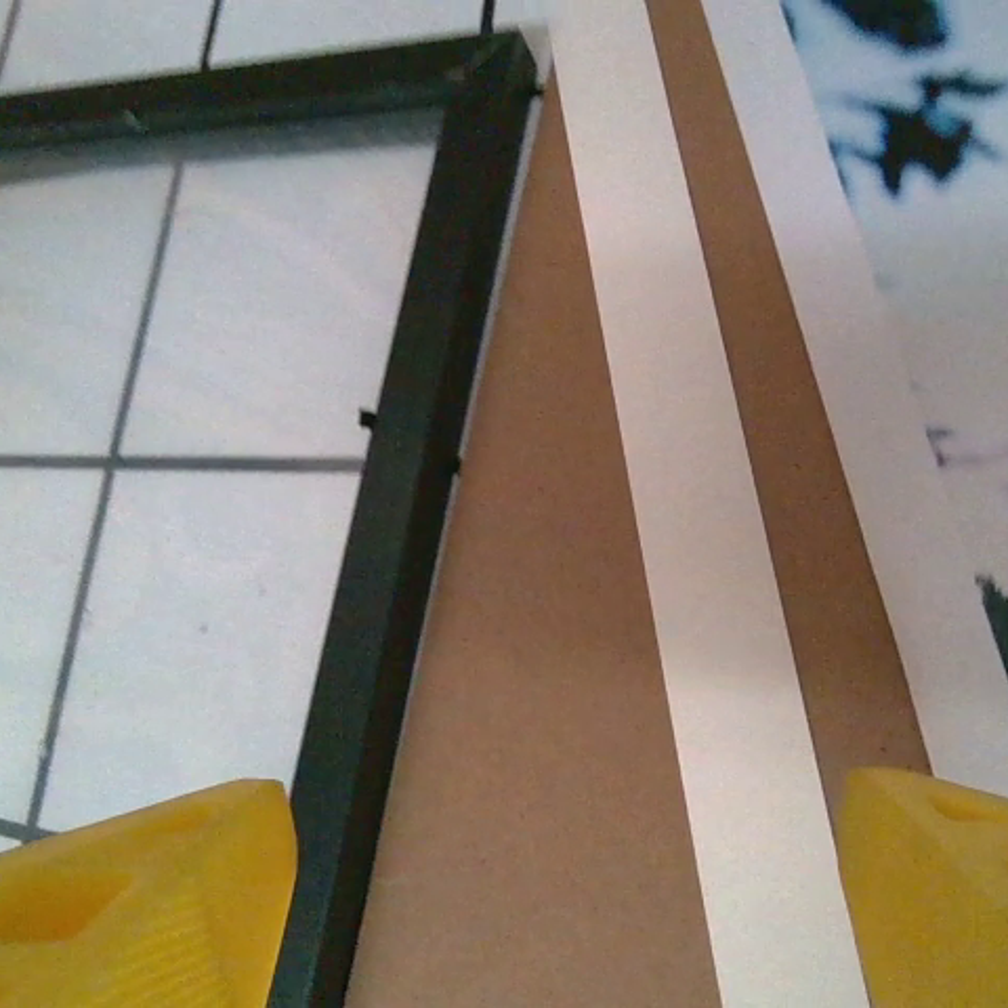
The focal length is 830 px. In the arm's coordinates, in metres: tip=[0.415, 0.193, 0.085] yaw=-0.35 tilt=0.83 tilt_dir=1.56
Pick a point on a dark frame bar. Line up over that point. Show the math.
Dark frame bar: pixel (475, 78)
Spot straight below the gripper: (688, 798)
Offset right in the image: about -0.036 m
Offset up in the image: about 0.167 m
Image right, in the arm's axes = (cos(yaw), sin(yaw)) = (cos(-0.35), sin(-0.35)) = (0.939, -0.343)
Image up, in the arm's axes = (-sin(yaw), cos(yaw)) = (0.343, 0.939)
Move = offset right * image right + offset up * image up = -0.036 * (0.939, -0.343) + 0.167 * (0.343, 0.939) = (0.023, 0.169) m
New position = tip + move = (0.415, 0.193) + (0.023, 0.169) = (0.438, 0.362) m
Length of the move = sqrt(0.023^2 + 0.169^2) = 0.171 m
Lined up already (within 0.02 m)? 0.171 >= 0.02, so no
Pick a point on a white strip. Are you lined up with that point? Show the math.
White strip: pixel (780, 929)
Spot straight below the gripper: (688, 798)
Offset right in the image: about 0.015 m
Offset up in the image: about -0.022 m
Image right, in the arm's axes = (cos(yaw), sin(yaw)) = (cos(-0.35), sin(-0.35)) = (0.939, -0.343)
Image up, in the arm's axes = (-sin(yaw), cos(yaw)) = (0.343, 0.939)
Move = offset right * image right + offset up * image up = 0.015 * (0.939, -0.343) + (-0.022) * (0.343, 0.939) = (0.007, -0.026) m
New position = tip + move = (0.415, 0.193) + (0.007, -0.026) = (0.422, 0.167) m
Length of the move = sqrt(0.007^2 + (-0.026)^2) = 0.027 m
Lined up (within 0.02 m)? 0.027 >= 0.02, so no
